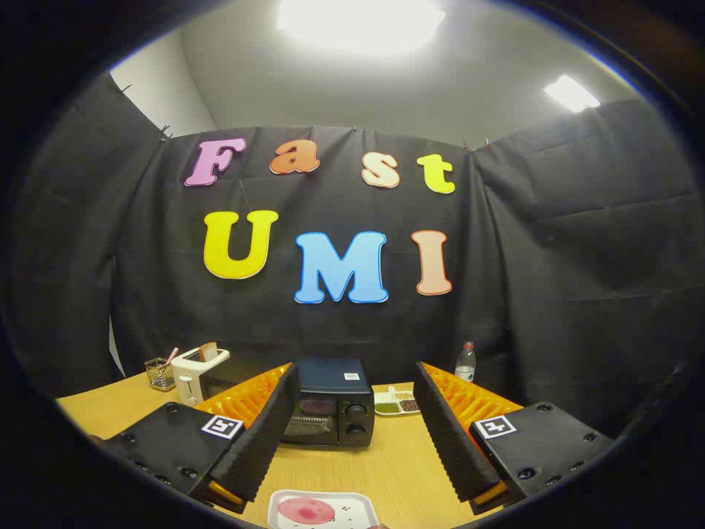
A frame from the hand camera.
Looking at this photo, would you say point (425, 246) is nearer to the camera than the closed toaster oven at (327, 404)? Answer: No.
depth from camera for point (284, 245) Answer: 83 cm.
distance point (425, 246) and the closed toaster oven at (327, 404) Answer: 75 cm.
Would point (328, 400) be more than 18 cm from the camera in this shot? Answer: Yes.
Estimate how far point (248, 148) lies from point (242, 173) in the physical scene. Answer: 18 cm.
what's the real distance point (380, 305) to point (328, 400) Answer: 53 cm.
